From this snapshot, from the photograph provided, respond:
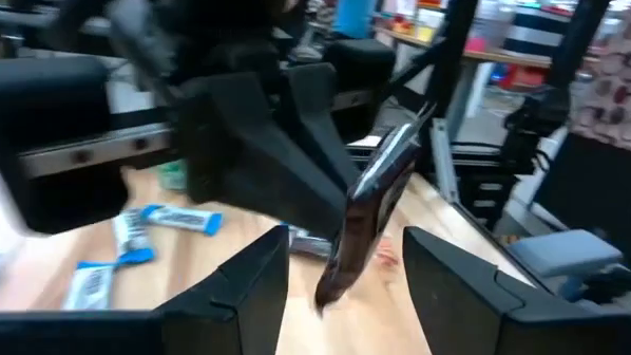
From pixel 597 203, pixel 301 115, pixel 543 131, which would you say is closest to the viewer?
pixel 301 115

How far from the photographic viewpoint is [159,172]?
1.479 feet

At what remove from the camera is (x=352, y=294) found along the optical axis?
345 mm

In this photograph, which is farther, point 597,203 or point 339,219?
point 597,203

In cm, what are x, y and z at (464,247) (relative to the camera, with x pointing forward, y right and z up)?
(44.9, 19.7, -9.3)

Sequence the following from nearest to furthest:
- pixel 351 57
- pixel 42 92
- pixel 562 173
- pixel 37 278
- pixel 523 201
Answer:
pixel 42 92 → pixel 351 57 → pixel 37 278 → pixel 562 173 → pixel 523 201

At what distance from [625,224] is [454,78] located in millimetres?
1796

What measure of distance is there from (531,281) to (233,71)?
42.5 centimetres

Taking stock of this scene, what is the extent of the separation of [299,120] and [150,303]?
250 mm

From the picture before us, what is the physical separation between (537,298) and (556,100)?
737 mm

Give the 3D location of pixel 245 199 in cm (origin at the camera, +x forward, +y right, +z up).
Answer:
(14.2, -2.9, -0.9)

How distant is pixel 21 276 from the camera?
30.5 cm

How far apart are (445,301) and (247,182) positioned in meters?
0.088

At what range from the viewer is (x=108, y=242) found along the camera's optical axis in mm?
359

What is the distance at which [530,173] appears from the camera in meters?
0.722

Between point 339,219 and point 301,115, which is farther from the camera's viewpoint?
point 301,115

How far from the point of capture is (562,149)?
7.113ft

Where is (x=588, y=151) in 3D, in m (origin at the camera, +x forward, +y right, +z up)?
(1.983, 1.600, 0.152)

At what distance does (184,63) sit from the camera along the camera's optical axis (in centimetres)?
14.3

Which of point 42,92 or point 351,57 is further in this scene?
point 351,57

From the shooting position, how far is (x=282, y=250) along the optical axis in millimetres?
89

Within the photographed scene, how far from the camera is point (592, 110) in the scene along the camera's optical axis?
1996mm

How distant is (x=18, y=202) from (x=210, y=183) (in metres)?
0.062
